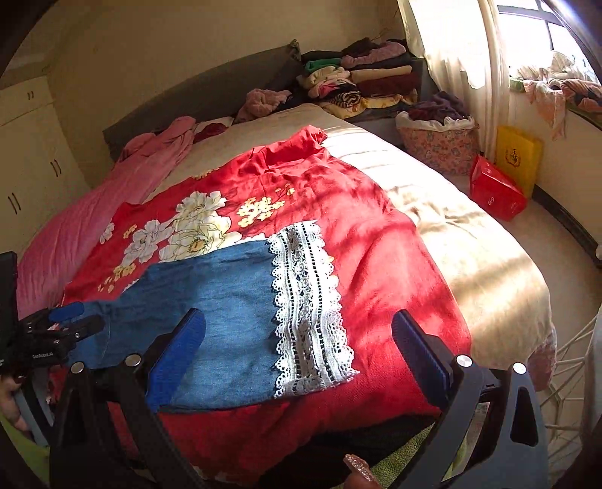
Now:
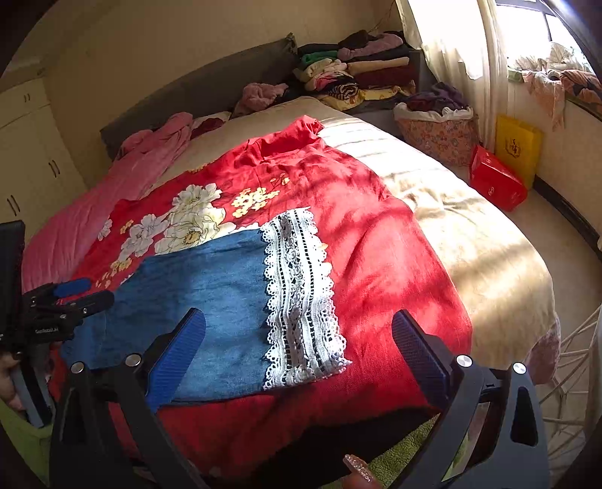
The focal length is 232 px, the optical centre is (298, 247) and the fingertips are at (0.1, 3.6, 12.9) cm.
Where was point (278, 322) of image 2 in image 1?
[287, 333]
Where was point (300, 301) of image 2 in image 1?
[308, 313]
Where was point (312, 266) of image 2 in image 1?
[320, 279]
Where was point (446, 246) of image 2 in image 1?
[447, 260]
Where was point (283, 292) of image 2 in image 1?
[291, 304]
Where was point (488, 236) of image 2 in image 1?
[488, 251]
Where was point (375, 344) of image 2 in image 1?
[381, 355]
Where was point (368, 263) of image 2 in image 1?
[374, 276]
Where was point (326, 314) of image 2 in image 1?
[334, 327]
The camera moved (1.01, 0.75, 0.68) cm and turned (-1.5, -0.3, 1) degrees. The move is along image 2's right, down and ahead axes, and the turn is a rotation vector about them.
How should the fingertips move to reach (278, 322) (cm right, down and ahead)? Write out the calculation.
Match in image 1: (287, 333)
Lens distortion: small
With the camera's turn undone = (287, 333) rotated by (1.5, 0.3, -1) degrees = (290, 326)
Parallax in x = 290 − 278 = 12 px
Pixels from centre = 290 − 298 = -8 px
Depth = (focal length × move right − pixels from centre × move ahead) ÷ parallax = (232 × 1.01 − (-8) × 0.68) ÷ 12 = (234.32 − (-5.44)) ÷ 12 = 239.76 ÷ 12 = 20.0 cm
Right of the camera ≈ -1.7 cm
Down from the camera ≈ 6.7 cm
Offset = (right, down, depth) − fingertips = (-1.7, 6.7, 20.0) − (0.1, 3.6, 12.9) = (-1.8, 3.1, 7.1) cm
Is that point where the fingertips would close? no
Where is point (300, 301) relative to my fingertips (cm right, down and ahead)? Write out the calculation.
Match in image 1: (308, 313)
Lens distortion: too large to triangulate
Depth by eye ≈ 19.7 cm
Right of the camera = (x − centre x) × depth ÷ focal length = (300 − 298) × 19.7 ÷ 232 = 0.2 cm
Down from the camera = (y − centre y) × depth ÷ focal length = (301 − 247) × 19.7 ÷ 232 = 4.6 cm
Offset = (right, down, depth) − fingertips = (0.2, 4.6, 19.7) − (0.1, 3.6, 12.9) = (0.1, 1.0, 6.8) cm
Is that point where the fingertips would close? no
